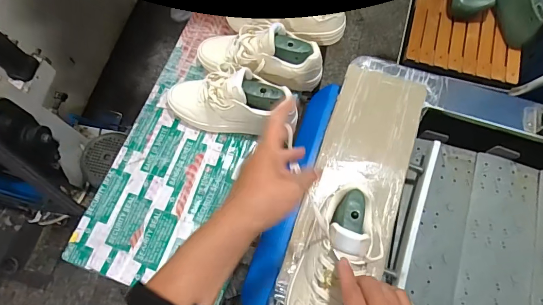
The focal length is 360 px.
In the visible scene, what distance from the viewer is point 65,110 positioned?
4.512 ft

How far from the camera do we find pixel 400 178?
64.4 centimetres

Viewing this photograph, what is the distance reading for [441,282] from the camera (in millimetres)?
632

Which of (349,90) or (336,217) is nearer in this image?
(336,217)

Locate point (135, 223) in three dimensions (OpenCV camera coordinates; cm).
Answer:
(-26.8, 14.0, 71.0)

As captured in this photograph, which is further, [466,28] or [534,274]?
[466,28]

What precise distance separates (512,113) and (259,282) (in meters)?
0.579

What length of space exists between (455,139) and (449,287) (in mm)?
282

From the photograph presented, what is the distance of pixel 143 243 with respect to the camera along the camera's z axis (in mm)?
697

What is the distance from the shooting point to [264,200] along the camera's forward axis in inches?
14.23

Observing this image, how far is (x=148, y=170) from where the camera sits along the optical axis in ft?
2.451

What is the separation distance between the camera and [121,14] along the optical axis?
60.52 inches

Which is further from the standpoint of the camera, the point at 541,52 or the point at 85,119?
the point at 85,119

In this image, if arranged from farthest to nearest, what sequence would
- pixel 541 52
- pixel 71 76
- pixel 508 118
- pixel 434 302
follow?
pixel 71 76
pixel 541 52
pixel 508 118
pixel 434 302

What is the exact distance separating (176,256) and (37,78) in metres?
0.770

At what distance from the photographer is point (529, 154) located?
0.694 m

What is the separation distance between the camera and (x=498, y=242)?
25.50 inches

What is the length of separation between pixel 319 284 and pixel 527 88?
751 millimetres

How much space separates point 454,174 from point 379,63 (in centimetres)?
26.7

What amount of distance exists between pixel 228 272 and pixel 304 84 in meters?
0.501

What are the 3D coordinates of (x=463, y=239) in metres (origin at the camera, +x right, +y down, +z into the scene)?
(0.351, 0.159, 0.657)

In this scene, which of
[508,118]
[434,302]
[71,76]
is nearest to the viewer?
[434,302]

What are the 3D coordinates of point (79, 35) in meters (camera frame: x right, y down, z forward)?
(-0.718, -0.436, 1.345)
